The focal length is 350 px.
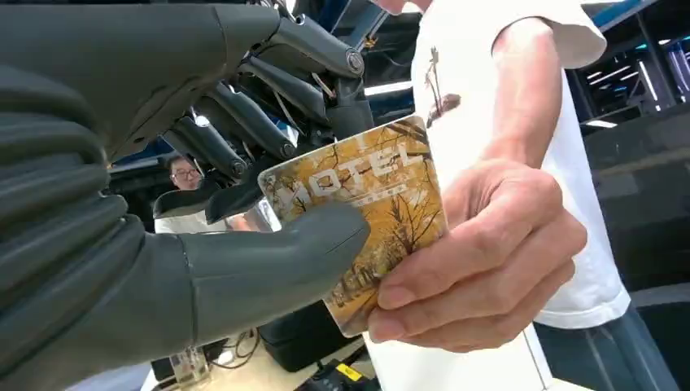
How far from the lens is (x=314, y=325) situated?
809 mm

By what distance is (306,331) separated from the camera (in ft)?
2.625

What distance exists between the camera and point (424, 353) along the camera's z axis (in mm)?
378

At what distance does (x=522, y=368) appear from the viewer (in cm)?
41.6
